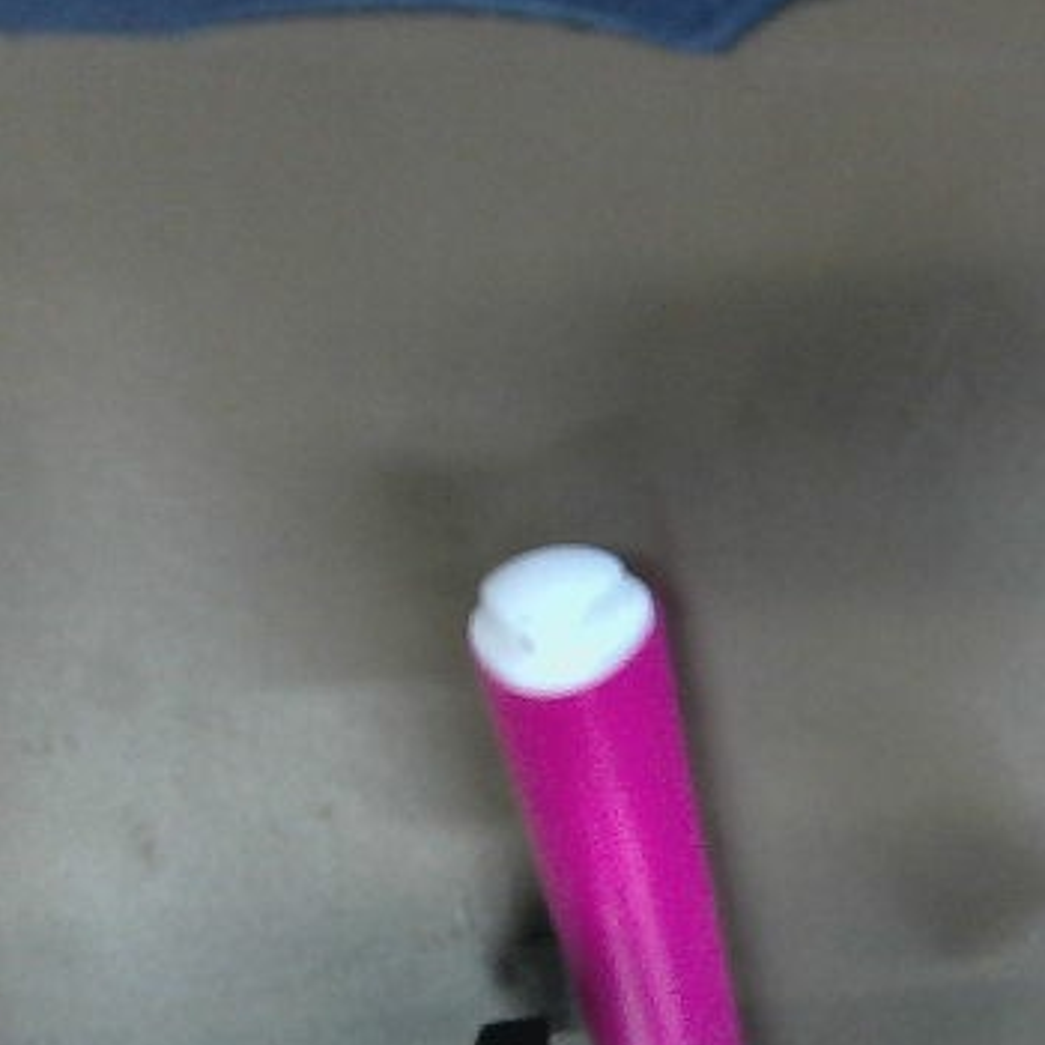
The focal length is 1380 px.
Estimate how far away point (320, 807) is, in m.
0.132
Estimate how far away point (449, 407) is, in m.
0.110
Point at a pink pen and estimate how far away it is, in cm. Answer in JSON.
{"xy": [565, 628], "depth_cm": 11.0}
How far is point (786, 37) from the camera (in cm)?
9.7
